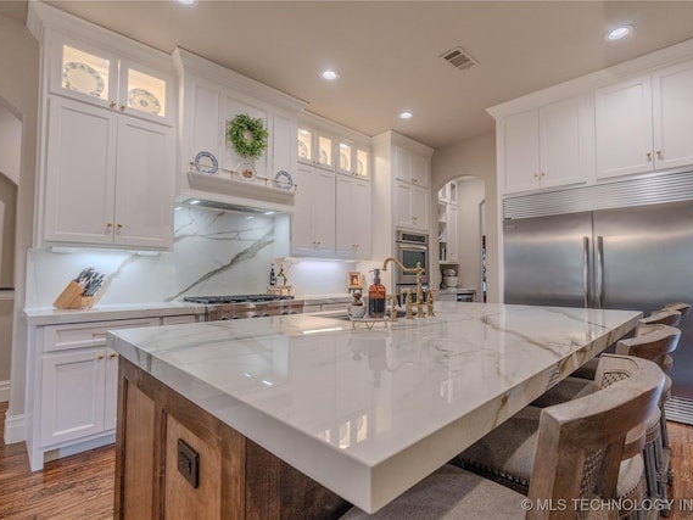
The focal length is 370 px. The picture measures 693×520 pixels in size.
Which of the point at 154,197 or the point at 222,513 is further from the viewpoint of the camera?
the point at 154,197

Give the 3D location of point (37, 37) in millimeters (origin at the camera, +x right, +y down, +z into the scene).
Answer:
(-2181, -1573, 2673)

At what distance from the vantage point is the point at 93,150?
2640mm

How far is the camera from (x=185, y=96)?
3000mm

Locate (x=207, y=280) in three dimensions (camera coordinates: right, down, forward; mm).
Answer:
(-1302, 196, 3524)

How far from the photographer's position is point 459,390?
69cm

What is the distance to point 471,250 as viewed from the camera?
19.7 feet

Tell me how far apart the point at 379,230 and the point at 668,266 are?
278cm

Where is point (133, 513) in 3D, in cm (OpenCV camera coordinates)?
(-71, 84, 125)

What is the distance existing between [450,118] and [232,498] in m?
4.23

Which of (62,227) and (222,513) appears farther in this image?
(62,227)

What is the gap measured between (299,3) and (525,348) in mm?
2489

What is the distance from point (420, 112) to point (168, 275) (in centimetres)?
302

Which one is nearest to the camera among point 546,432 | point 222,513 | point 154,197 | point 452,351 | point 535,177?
point 546,432

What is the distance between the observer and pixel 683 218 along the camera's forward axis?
2716mm

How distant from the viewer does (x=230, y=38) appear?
9.15ft

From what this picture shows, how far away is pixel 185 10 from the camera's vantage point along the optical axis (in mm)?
2495

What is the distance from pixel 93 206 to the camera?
104 inches

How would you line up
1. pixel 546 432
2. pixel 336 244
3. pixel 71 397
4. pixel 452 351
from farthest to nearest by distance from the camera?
1. pixel 336 244
2. pixel 71 397
3. pixel 452 351
4. pixel 546 432

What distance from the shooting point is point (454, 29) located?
2660mm

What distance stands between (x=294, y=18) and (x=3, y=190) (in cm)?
334

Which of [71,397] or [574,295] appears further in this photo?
[574,295]

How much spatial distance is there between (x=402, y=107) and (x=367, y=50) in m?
1.07
